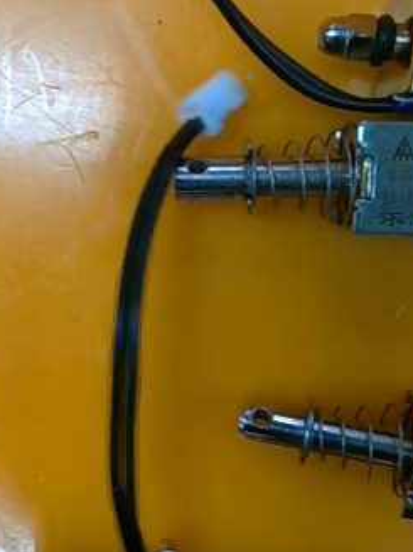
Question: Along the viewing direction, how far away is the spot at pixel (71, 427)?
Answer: ~10.1 cm

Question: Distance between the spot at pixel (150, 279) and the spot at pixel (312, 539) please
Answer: ~4.9 cm

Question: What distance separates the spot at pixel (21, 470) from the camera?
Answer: ~10.2 cm

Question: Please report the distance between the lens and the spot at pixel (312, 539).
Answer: ~10.5 cm

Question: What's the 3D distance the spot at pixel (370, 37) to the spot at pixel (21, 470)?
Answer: ~8.0 cm

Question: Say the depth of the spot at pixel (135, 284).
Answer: ~9.7 cm

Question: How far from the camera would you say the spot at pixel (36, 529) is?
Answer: ~10.4 cm

